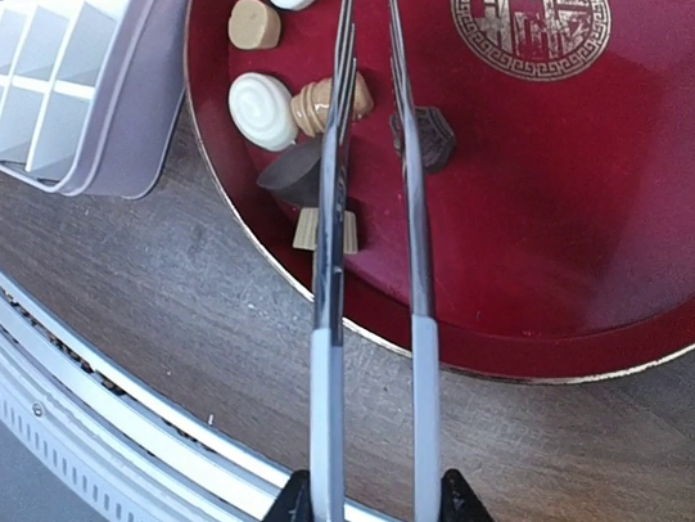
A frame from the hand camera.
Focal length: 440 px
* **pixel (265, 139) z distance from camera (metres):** 0.178
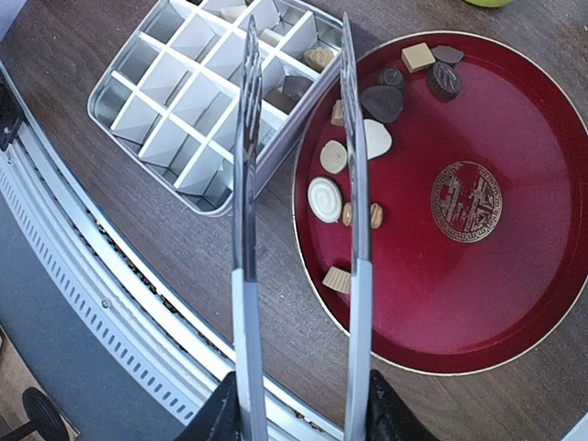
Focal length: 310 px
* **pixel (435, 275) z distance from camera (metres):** 0.249
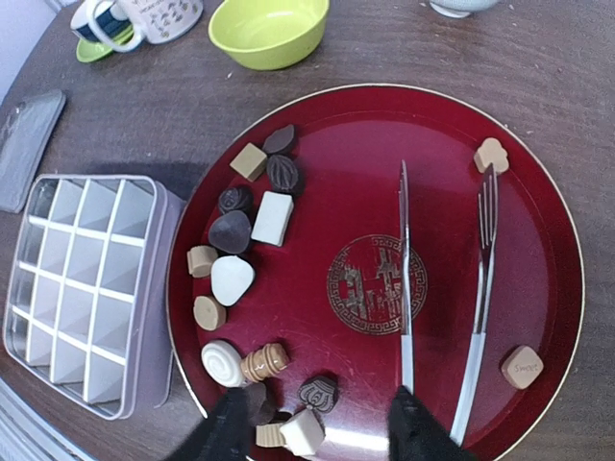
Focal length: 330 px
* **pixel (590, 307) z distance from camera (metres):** 0.186
